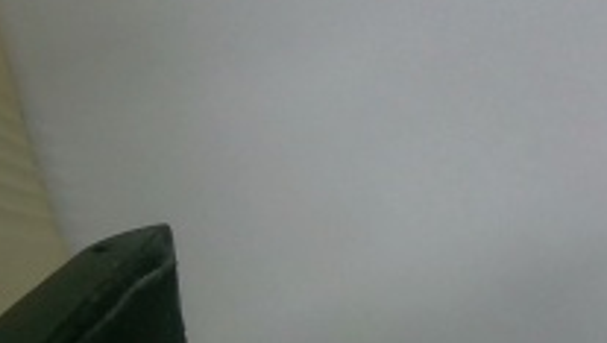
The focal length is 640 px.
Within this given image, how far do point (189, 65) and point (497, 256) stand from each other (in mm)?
147

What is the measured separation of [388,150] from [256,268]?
71mm

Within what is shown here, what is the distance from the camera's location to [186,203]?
25.7cm

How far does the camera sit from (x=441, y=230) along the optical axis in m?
0.259

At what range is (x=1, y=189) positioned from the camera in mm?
206

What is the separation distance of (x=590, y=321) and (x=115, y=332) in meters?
0.233

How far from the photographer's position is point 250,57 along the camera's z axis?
0.265 metres

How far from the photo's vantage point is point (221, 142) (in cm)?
26.1

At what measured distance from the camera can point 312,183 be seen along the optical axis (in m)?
0.260

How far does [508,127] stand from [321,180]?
3.27 inches

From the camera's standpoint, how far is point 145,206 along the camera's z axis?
10.11 inches

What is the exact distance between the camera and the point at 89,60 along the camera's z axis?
0.864 ft

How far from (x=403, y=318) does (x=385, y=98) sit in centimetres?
9.1

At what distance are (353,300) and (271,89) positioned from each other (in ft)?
0.300

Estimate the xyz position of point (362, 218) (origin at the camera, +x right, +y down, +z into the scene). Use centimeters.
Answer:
(2.4, 1.9, 25.8)

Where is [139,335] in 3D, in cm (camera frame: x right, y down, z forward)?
(-2.1, 2.2, 8.5)

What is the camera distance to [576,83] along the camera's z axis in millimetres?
268

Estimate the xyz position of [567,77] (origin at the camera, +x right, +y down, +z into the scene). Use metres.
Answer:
(0.115, -0.041, 0.268)
